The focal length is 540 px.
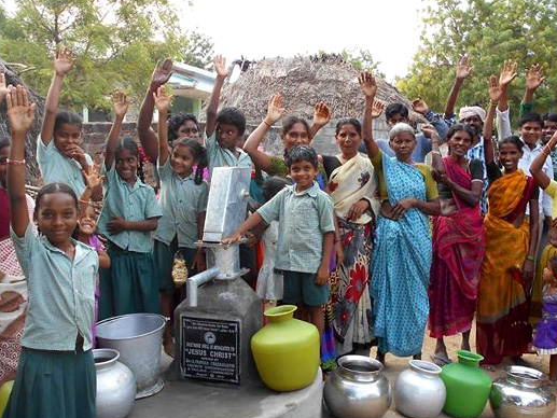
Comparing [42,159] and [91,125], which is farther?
[91,125]

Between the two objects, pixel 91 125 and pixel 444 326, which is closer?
pixel 444 326

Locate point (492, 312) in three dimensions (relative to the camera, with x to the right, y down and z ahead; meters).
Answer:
(1.72, 0.83, 4.31)

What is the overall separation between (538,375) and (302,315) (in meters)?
1.57

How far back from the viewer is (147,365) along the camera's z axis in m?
2.97

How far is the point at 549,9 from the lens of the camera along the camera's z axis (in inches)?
809

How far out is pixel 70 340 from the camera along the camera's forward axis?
2.37m

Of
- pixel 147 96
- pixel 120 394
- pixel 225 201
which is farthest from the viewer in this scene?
pixel 147 96

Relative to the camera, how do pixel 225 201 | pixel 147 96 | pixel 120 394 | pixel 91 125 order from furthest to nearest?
pixel 91 125 → pixel 147 96 → pixel 225 201 → pixel 120 394

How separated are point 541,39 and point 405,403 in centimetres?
2004

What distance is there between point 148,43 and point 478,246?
13.7 m

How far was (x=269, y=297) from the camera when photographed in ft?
12.0

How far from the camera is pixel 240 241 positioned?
329cm

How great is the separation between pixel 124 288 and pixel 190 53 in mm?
44991

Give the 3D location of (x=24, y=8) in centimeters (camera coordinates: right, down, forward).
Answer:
(-674, -534, 1472)

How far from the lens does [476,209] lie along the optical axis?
4.24 metres

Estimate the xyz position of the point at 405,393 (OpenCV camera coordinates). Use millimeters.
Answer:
(814, 1183, 3460)

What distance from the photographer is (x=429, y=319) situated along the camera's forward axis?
4.59 meters

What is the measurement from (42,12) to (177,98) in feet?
41.2

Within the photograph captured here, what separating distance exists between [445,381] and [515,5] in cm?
2113

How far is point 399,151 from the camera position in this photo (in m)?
4.00

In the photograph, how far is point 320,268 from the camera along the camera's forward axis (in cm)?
340
